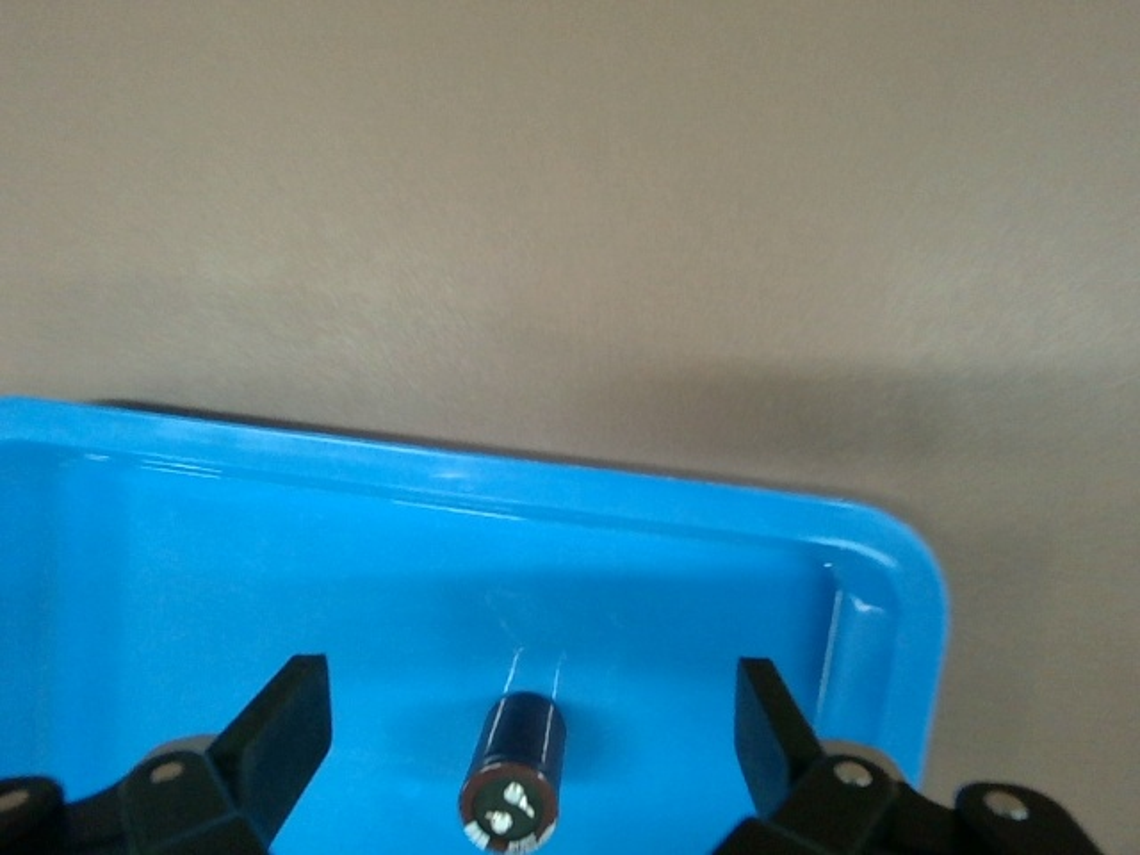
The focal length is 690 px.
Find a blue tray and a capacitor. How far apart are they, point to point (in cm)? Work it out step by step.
Blue tray: at (184, 553), depth ≈ 24.9 cm
Capacitor: at (508, 797), depth ≈ 20.4 cm
Difference in the image plane ≈ 13.8 cm
Depth difference = 24.9 − 20.4 = 4.5 cm
Distance = √(difference in the image plane² + depth difference²) = √(13.8² + 4.5²) = 14.5 cm
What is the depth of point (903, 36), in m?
0.22
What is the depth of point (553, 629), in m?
0.25
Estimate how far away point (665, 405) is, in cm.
23.9
